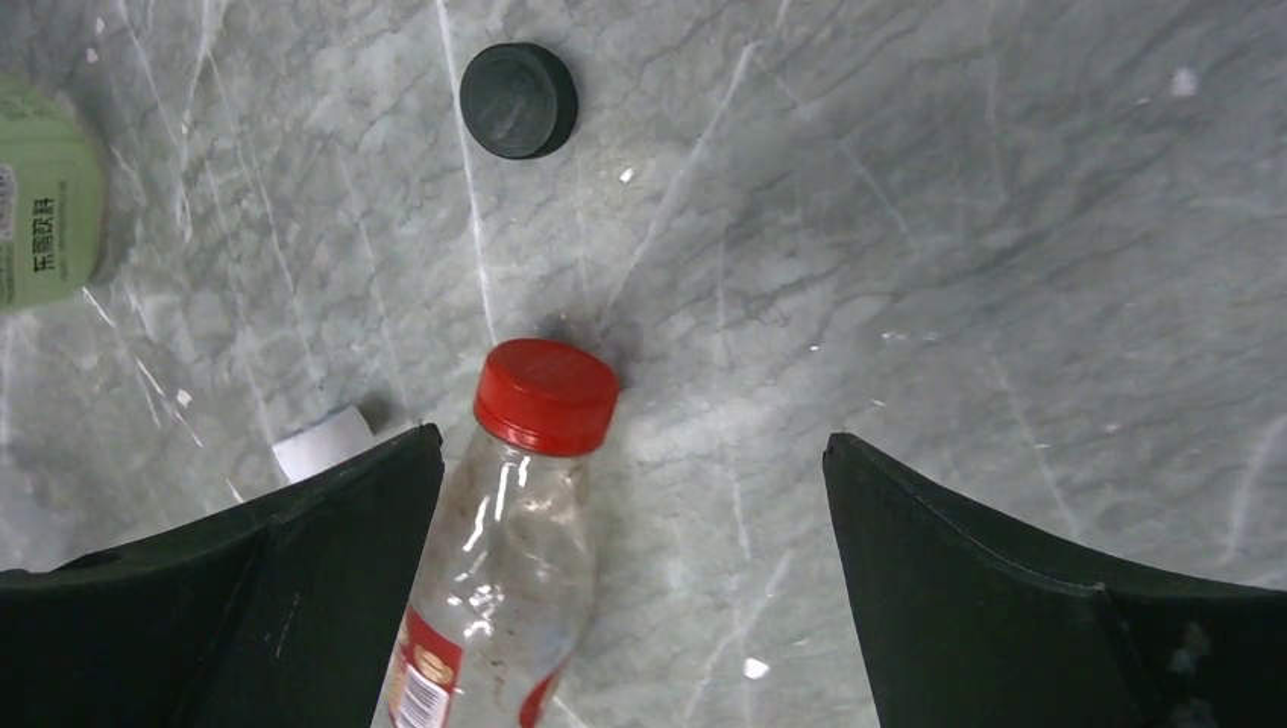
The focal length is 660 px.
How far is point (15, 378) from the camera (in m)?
0.27
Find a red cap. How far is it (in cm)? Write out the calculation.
Location: (547, 387)
Edges: (482, 375), (610, 418)
Apparent span = sqrt((610 - 482)**2 + (418 - 375)**2) = 135 px
Actual span ~ 3.7 cm
Distance = focal length * actual span / apparent span = 660 * 3.7 / 135 = 18.1 cm
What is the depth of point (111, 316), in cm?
24.8
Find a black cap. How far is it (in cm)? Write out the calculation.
Location: (516, 84)
Edges: (460, 100), (577, 100)
Apparent span = 577 - 460 = 117 px
Actual span ~ 3.1 cm
Distance = focal length * actual span / apparent span = 660 * 3.1 / 117 = 17.5 cm
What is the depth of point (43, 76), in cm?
21.5
